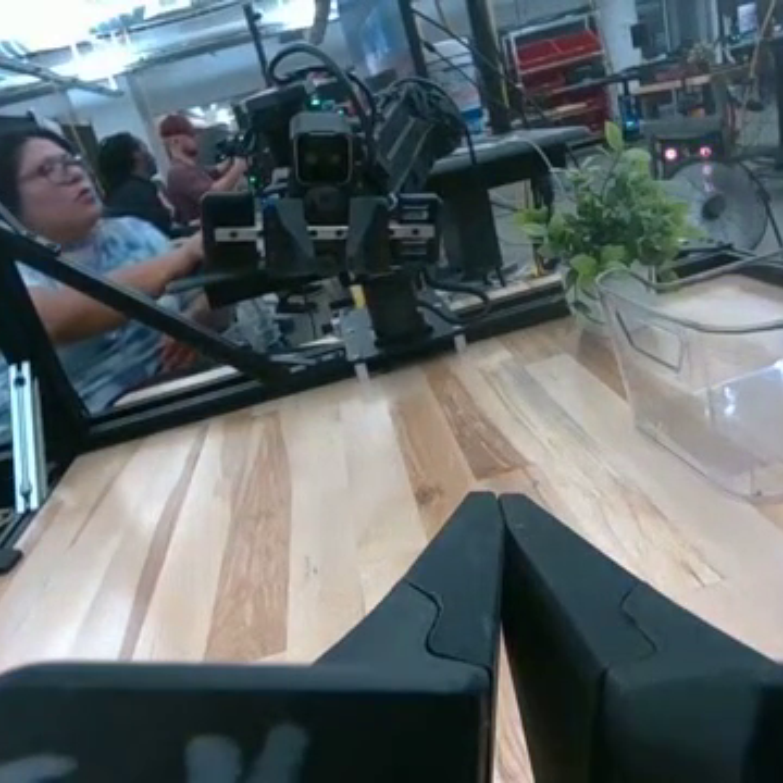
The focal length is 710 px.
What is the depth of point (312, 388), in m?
0.749
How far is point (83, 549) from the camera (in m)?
0.531
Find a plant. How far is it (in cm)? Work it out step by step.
Pixel: (623, 227)
Opposite edges: (560, 260), (662, 185)
Apparent span = √((662 − 560)² + (260 − 185)²) = 127 px
Real span ≈ 11.1 cm
Depth = focal length × real span / apparent span = 710 × 11.1 / 127 = 62.1 cm
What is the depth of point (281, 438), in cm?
64.0
